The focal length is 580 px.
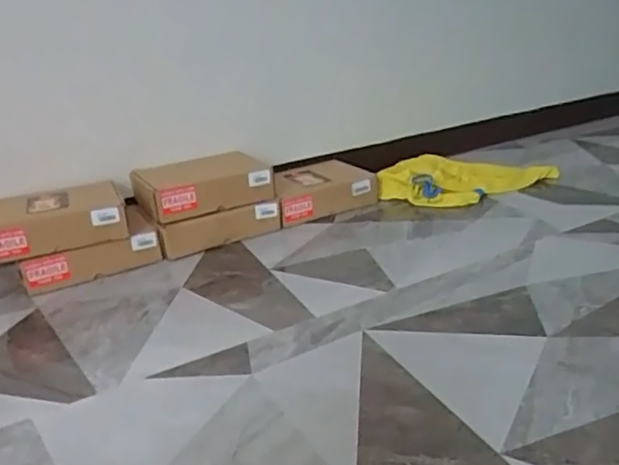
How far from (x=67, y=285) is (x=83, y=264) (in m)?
0.052

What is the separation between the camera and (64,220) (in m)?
1.114

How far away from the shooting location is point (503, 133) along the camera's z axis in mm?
2152

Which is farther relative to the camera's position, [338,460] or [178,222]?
[178,222]

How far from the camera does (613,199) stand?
1.480 meters

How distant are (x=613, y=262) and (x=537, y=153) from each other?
111.6cm

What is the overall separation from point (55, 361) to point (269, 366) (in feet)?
1.145

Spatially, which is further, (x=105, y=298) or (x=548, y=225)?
(x=548, y=225)

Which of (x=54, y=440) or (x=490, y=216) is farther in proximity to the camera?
(x=490, y=216)

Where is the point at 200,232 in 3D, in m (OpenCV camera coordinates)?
(-0.237, -0.001, 1.256)

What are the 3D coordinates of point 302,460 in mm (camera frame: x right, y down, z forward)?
(-8, 262, 665)

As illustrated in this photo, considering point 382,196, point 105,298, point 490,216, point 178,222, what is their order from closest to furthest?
point 105,298 → point 178,222 → point 490,216 → point 382,196

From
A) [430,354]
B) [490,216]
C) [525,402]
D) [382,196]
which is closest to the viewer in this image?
[525,402]

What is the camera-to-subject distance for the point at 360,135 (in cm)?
169.9

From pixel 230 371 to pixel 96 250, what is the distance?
0.457 metres

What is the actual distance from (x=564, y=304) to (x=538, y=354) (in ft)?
0.540

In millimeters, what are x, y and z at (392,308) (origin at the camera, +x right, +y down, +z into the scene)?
(142, 130, 992)

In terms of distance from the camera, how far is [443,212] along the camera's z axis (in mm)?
1472

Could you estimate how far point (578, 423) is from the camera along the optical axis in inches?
27.20

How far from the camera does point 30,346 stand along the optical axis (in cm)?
96.2

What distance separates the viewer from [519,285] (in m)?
1.038

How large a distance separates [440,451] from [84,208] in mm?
825

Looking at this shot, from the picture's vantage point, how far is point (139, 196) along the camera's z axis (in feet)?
4.152
